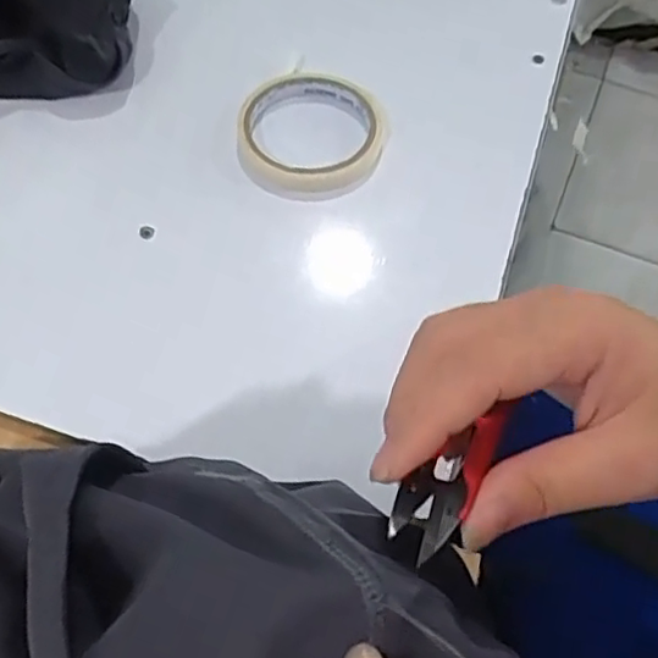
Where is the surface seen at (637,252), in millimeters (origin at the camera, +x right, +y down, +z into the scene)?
(586, -146, 1441)

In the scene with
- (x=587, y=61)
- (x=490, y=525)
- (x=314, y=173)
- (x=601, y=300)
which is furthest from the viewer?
(x=587, y=61)

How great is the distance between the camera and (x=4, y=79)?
19.72 inches

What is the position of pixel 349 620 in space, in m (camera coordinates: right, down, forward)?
(0.005, 0.076, 0.199)

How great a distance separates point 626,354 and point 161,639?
0.512ft

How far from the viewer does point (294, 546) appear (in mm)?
213

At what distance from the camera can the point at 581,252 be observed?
136.5 centimetres

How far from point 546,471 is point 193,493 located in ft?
0.358

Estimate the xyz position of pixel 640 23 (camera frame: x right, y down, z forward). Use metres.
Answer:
(0.625, -0.612, 1.523)

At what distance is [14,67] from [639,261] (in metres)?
1.155

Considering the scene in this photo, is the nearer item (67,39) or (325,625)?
(325,625)

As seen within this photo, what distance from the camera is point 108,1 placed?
0.480 m

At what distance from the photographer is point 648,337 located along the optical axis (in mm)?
240

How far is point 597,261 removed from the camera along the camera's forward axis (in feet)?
4.497

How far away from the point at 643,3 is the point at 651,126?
0.238 m

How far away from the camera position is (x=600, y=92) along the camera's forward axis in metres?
1.541

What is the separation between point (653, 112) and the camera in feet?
5.005

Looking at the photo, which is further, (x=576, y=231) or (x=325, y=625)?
(x=576, y=231)

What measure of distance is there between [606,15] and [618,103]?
0.173 meters

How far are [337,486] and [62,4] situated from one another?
13.80 inches

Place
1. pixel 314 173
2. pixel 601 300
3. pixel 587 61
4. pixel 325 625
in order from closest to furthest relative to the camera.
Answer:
pixel 325 625, pixel 601 300, pixel 314 173, pixel 587 61

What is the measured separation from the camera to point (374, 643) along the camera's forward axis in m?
0.199

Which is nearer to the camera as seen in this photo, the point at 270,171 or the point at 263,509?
the point at 263,509
